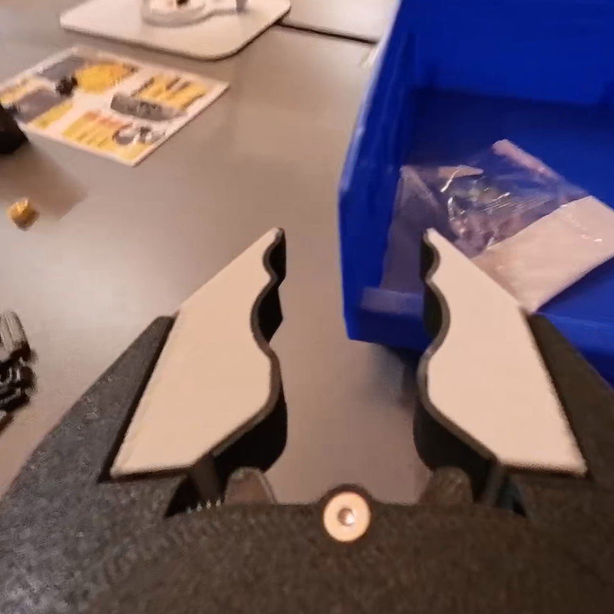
In this picture, how far from the camera is the spot at pixel <519, 459> (millimetres)?
Answer: 62 millimetres
In this picture, how far from the camera is the blue bin located at <547, 47> (millimetres)?
Answer: 274 millimetres
In this picture, how far from the camera is the spot at pixel <466, 436> (millimetres)?
Answer: 66 millimetres
In this picture, how far from the camera is the spot at pixel <197, 127> (millimetres)?
Answer: 329 millimetres
In this picture, how far from the camera is the spot at pixel <16, 103> (millimetres)?
Answer: 367 millimetres
In this picture, how far from the camera is the spot at pixel <327, 463> (millimetres)?
Answer: 182 millimetres
From the camera, how far is the spot at pixel <23, 321> (millimetres)?
Answer: 241 millimetres
I'd like the distance from the camera to the spot at pixel <400, 358>. In millimetres, please.
Answer: 203 millimetres
